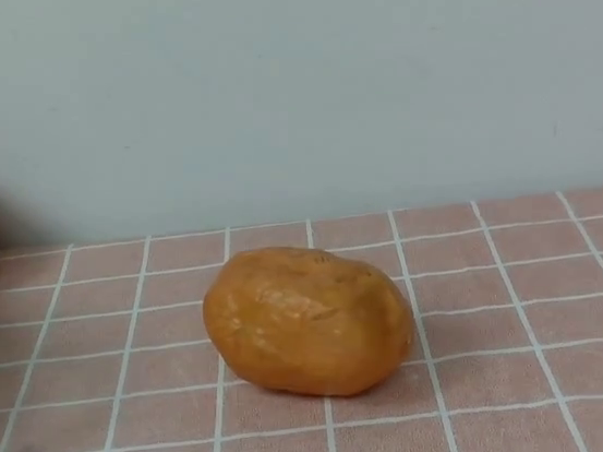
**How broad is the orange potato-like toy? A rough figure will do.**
0.06 metres

